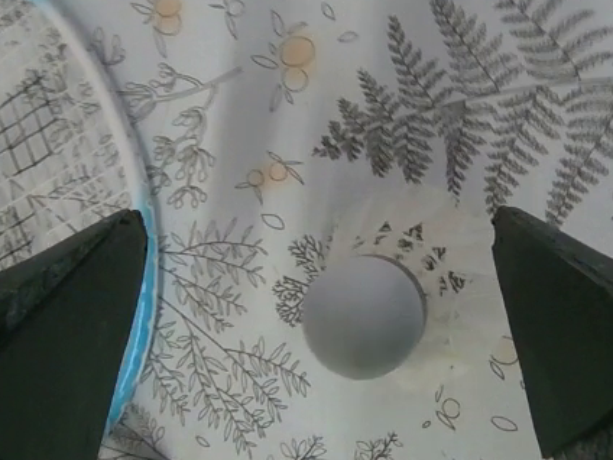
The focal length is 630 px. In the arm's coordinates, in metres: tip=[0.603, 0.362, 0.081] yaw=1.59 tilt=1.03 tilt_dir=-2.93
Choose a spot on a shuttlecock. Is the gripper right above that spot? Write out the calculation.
Shuttlecock: pixel (411, 245)
Spot straight below the gripper: (378, 225)
Gap right in the image ~ 0.010 m
Gap up in the image ~ -0.006 m
Image right, in the arm's axes = (cos(yaw), sin(yaw)) = (cos(1.59), sin(1.59)) = (-0.019, 1.000)
Image up, in the arm's axes = (-sin(yaw), cos(yaw)) = (-1.000, -0.019)
Move = gap right * image right + gap up * image up = 0.010 * (-0.019, 1.000) + (-0.006) * (-1.000, -0.019) = (0.006, 0.010) m
Target = tip + move = (0.603, 0.362) + (0.006, 0.010) = (0.609, 0.372) m
Distance to move = sqrt(0.006**2 + 0.010**2) = 0.012 m
Lined up (within 0.02 m)? 0.012 < 0.02, so yes
